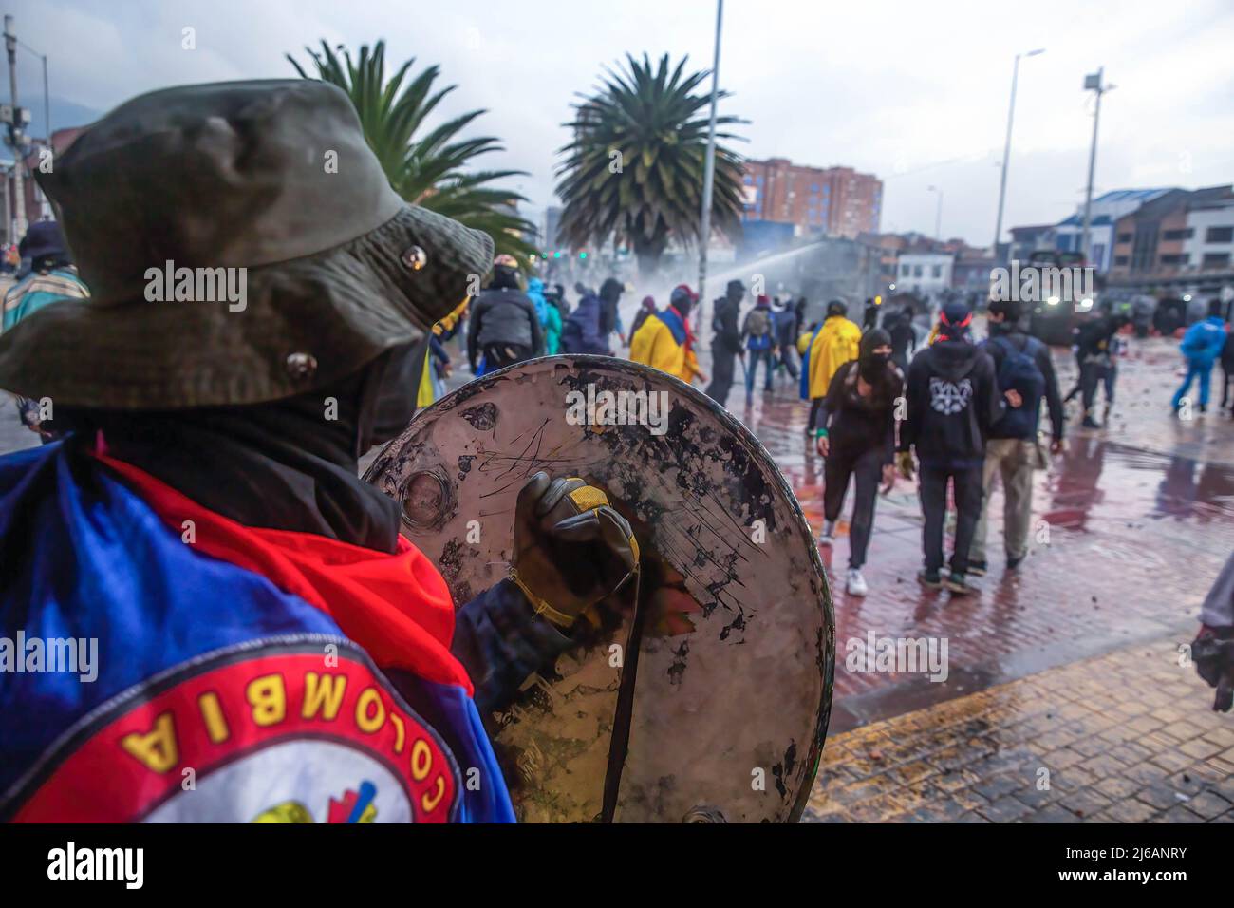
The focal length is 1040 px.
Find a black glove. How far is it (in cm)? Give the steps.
Location: (569, 546)
Opposite edges: (558, 479), (572, 623)
Span in the image = sqrt((572 - 558)^2 + (623 - 479)^2) = 145 px
Actual span: about 14.4 cm
Distance from the camera = focal length * actual span / span in the image = 1040 * 14.4 / 145 = 103.3 cm
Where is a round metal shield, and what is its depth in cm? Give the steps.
Location: (662, 637)
Opposite edges: (506, 370), (773, 820)
Span in the image = sqrt((773 - 506)^2 + (820 - 370)^2) = 523 px
Actual span: about 56.1 cm
Distance from the camera = focal length * actual span / span in the image = 1040 * 56.1 / 523 = 111.6 cm
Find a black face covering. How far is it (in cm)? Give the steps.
Location: (274, 452)
Opposite edges: (54, 425), (400, 427)
Span in the image = sqrt((400 - 54)^2 + (427 - 425)^2) = 346 px
Actual span: about 26.1 cm
Distance from the camera = focal length * actual span / span in the image = 1040 * 26.1 / 346 = 78.5 cm
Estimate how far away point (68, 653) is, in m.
0.68
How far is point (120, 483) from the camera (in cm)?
73.7
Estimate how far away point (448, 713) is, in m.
0.82
